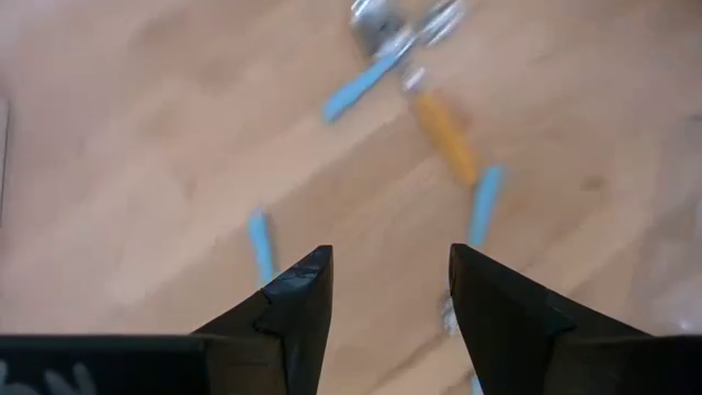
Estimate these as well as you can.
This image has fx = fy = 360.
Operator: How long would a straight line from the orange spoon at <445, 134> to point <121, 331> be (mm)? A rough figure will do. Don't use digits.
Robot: Three hundred thirty-four millimetres.
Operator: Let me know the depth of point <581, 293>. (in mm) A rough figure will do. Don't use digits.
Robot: Three hundred forty-six millimetres.
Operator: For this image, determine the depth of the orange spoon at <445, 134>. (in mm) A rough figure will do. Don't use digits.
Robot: Three hundred twenty-two millimetres.
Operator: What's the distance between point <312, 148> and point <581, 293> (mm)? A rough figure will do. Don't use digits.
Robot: Two hundred ninety-seven millimetres.
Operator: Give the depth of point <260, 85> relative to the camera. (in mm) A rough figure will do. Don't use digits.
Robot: Three hundred eleven millimetres.
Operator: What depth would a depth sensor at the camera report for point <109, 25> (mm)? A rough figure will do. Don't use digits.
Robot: Two hundred ninety-seven millimetres.
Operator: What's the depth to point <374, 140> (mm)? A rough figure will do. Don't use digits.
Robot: Three hundred twenty-two millimetres.
